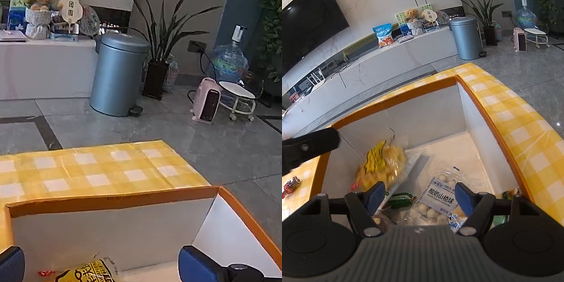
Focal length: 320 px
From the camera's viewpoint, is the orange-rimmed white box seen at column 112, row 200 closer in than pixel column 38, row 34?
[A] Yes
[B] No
[A]
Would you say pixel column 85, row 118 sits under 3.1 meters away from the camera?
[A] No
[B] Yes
[B]
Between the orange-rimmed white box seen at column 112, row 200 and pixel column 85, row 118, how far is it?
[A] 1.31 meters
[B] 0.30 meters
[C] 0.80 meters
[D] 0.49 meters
[A]
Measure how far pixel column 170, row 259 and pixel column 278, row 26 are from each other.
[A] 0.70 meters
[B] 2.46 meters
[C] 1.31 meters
[B]
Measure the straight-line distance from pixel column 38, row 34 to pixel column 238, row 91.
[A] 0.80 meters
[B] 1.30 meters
[B]
